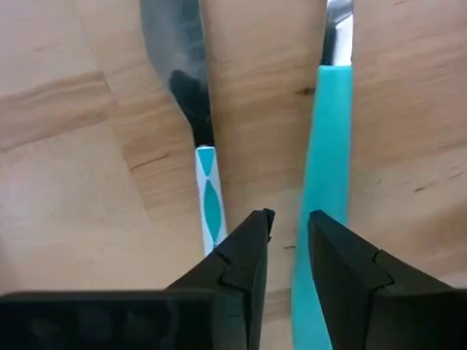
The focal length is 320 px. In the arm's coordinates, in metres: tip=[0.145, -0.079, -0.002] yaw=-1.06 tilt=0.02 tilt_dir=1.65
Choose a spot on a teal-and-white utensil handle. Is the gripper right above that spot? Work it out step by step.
Teal-and-white utensil handle: pixel (206, 169)
Spot straight below the gripper: (294, 211)
Gap right in the picture ≈ -0.030 m
Gap up in the picture ≈ 0.019 m
Picture right, in the arm's axes = (cos(yaw), sin(yaw)) = (cos(-1.06), sin(-1.06)) = (0.489, -0.872)
Picture up, in the arm's axes = (-sin(yaw), cos(yaw)) = (0.872, 0.489)
Move = gap right × picture right + gap up × picture up = -0.030 × (0.489, -0.872) + 0.019 × (0.872, 0.489) = (0.002, 0.035) m
Goal = tip + move = (0.145, -0.079) + (0.002, 0.035) = (0.147, -0.044) m
Length of the move = √(0.002² + 0.035²) = 0.035 m
Lined up (within 0.02 m)? 0.035 ≥ 0.02, so no
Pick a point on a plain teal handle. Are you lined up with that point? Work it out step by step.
Plain teal handle: pixel (328, 160)
Spot straight below the gripper: (294, 211)
Gap right in the picture ≈ 0.010 m
Gap up in the picture ≈ 0.024 m
Picture right, in the arm's axes = (cos(yaw), sin(yaw)) = (cos(-1.06), sin(-1.06)) = (0.489, -0.872)
Picture up, in the arm's axes = (-sin(yaw), cos(yaw)) = (0.872, 0.489)
Move = gap right × picture right + gap up × picture up = 0.010 × (0.489, -0.872) + 0.024 × (0.872, 0.489) = (0.026, 0.003) m
Goal = tip + move = (0.145, -0.079) + (0.026, 0.003) = (0.171, -0.076) m
Length of the move = √(0.026² + 0.003²) = 0.026 m
Lined up (within 0.02 m)? 0.026 ≥ 0.02, so no
